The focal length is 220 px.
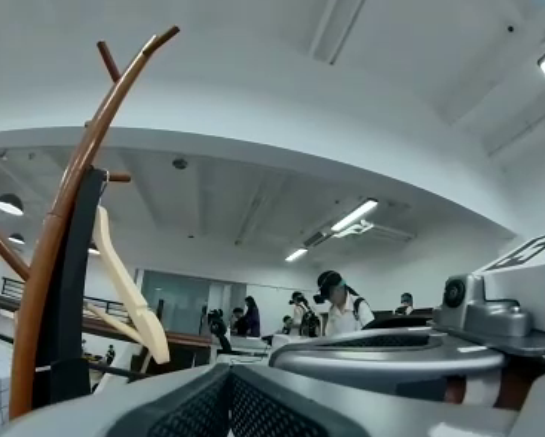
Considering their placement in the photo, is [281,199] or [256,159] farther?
[281,199]

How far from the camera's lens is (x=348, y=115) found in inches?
70.40

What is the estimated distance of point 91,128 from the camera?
0.280 metres

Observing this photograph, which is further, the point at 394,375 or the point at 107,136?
the point at 107,136

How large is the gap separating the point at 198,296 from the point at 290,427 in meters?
5.572

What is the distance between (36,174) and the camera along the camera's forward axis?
9.798 ft

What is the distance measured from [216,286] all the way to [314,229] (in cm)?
261.9

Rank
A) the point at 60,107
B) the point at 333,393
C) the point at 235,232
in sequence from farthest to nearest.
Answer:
the point at 235,232
the point at 60,107
the point at 333,393

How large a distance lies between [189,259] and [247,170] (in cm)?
277.4

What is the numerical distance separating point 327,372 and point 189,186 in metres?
3.990

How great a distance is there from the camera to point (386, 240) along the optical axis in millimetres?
4347

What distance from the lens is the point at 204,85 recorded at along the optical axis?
1.531 meters

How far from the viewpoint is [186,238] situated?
512.2cm

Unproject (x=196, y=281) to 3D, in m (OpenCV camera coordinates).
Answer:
(-1.838, 1.537, 5.104)

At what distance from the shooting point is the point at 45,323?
174 mm

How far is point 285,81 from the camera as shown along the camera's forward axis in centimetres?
176.6

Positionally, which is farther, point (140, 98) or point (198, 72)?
point (198, 72)

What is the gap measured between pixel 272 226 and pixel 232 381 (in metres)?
4.646

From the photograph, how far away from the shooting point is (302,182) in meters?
3.607

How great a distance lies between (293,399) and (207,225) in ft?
16.091

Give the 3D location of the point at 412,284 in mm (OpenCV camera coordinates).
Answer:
(2544, 1086, 3737)

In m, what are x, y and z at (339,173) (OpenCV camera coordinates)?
(0.463, -0.316, 1.585)

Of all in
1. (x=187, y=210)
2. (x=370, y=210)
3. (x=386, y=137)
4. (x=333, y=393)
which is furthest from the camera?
(x=187, y=210)
